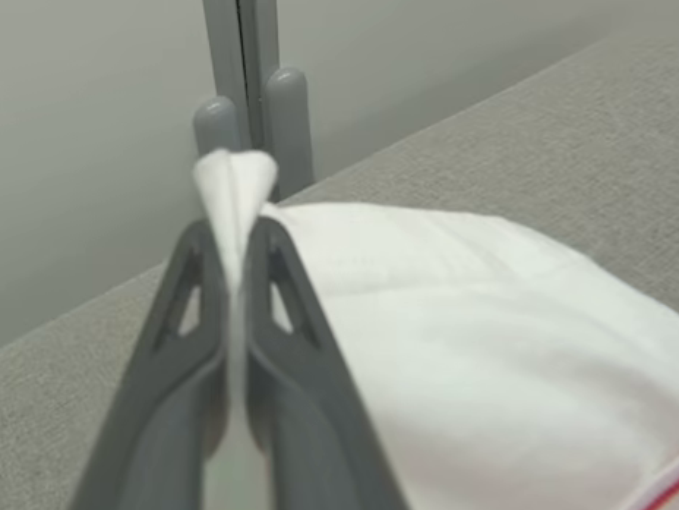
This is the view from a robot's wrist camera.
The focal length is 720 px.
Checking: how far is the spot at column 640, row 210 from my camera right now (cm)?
32.0 centimeters
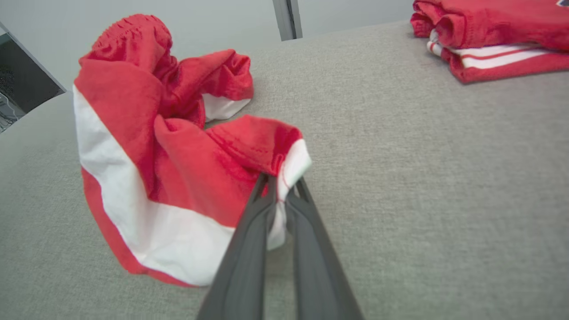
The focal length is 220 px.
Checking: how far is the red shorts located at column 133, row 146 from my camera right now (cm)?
11.7 centimeters
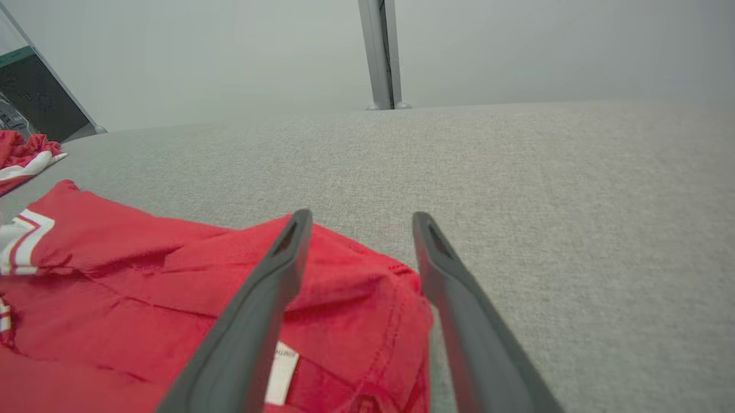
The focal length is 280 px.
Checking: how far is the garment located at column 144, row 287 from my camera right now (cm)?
17.4 centimeters
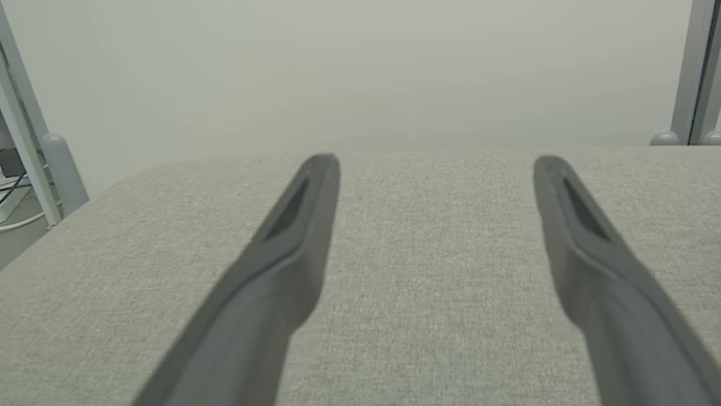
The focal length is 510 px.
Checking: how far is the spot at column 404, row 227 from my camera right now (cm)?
35.1 centimeters
